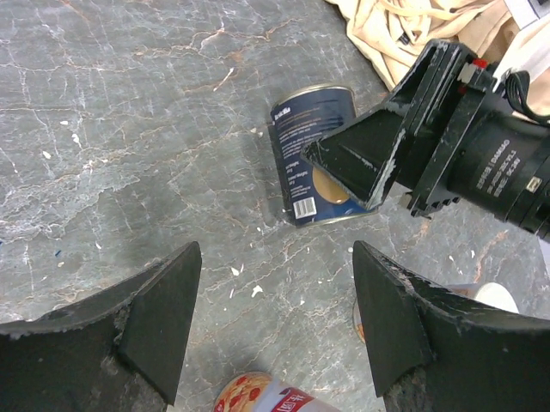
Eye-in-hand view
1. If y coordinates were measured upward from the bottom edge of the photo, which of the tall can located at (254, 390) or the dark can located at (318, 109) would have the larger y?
the dark can
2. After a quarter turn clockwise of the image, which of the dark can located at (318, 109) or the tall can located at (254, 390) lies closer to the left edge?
the tall can
